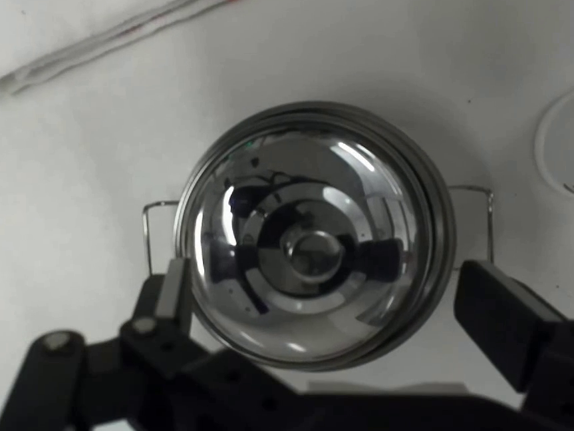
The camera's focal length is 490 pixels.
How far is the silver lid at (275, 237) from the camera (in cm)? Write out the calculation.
Actual span ≈ 9.7 cm
Edge pixels: (175, 243), (454, 228)
Apparent span = √((454 − 175)² + (243 − 228)²) = 279 px
Depth = focal length × actual span ÷ apparent span = 490 × 9.7 ÷ 279 = 17.0 cm
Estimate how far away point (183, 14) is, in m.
0.195
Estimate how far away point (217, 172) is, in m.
0.171
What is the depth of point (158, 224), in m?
0.218
